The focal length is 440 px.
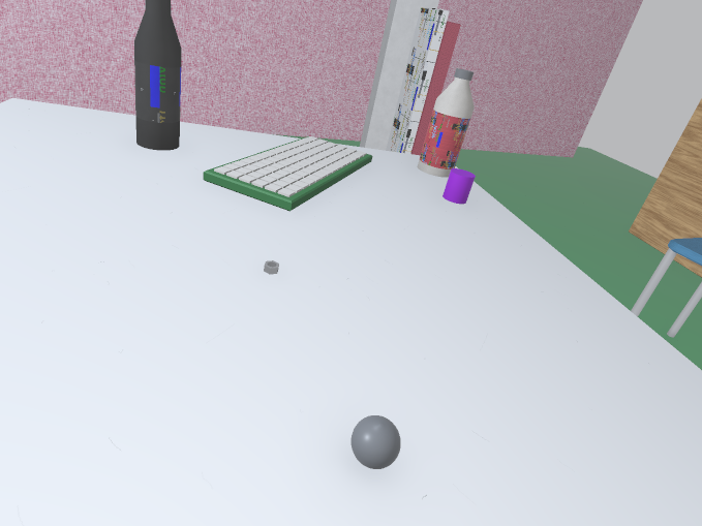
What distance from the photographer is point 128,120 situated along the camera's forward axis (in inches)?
28.60

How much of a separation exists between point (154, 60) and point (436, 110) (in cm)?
44.9

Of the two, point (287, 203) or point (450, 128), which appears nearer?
point (287, 203)

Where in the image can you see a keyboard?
(290, 172)

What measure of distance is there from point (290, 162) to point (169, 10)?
0.250m

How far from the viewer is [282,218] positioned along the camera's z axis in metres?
0.517

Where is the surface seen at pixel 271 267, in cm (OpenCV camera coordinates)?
(-7.3, 0.4, 40.7)

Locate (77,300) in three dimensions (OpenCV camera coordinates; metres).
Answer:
(-0.203, 0.028, 0.324)

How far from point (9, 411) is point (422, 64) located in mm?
2109

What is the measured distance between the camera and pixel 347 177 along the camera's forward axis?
695 millimetres

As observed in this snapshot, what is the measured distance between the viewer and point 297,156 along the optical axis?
68.0 cm

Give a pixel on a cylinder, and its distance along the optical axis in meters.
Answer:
(458, 186), 0.676 meters

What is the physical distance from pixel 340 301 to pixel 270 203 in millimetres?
204

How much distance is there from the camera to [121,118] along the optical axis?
2.390 feet

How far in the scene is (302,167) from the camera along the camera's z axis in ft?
2.097

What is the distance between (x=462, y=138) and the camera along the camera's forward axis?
0.777m

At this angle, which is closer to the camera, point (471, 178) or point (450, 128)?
point (471, 178)

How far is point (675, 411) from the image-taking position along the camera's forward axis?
0.358 metres

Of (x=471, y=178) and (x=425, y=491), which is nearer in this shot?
(x=425, y=491)

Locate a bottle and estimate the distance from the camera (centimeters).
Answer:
(448, 126), 75.5 centimeters
